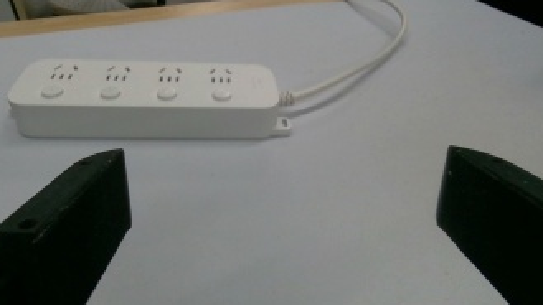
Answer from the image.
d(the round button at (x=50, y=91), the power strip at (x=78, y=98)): 2.1 centimetres.
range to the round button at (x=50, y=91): 26.2 centimetres.
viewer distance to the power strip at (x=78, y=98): 26.2 centimetres.
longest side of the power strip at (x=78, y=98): 19.6 centimetres.
